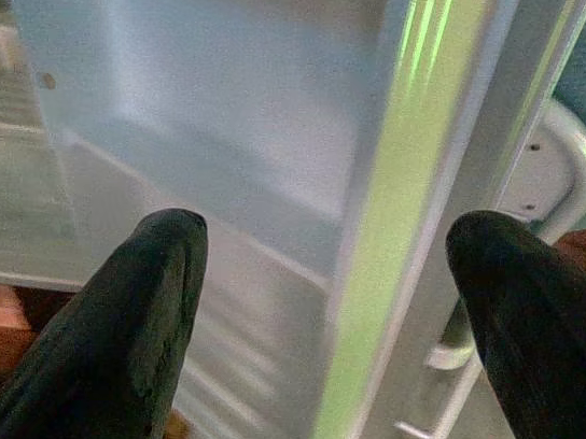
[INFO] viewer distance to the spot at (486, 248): 8.5 cm
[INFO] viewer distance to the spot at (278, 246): 30.9 cm
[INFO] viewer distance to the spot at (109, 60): 39.5 cm
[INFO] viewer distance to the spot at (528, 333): 7.1 cm
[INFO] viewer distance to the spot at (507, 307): 7.6 cm
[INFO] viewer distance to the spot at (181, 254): 8.3 cm
